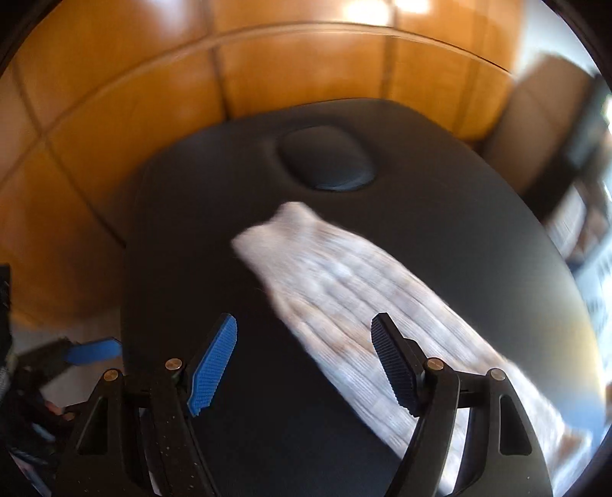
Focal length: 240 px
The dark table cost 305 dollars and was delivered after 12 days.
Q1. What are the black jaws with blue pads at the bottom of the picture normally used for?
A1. Grasping and picking up objects

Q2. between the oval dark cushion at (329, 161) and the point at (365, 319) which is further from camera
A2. the oval dark cushion at (329, 161)

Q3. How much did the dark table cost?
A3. The dark table cost 305 dollars.

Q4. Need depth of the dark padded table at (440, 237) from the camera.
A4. 8.0 inches

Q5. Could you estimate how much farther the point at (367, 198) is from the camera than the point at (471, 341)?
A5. 3.9 inches

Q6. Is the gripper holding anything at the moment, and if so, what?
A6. The gripper doesn't appear to be holding anything.

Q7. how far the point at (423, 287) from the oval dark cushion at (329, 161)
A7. 7.8 inches

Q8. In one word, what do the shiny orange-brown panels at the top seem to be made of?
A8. Wood

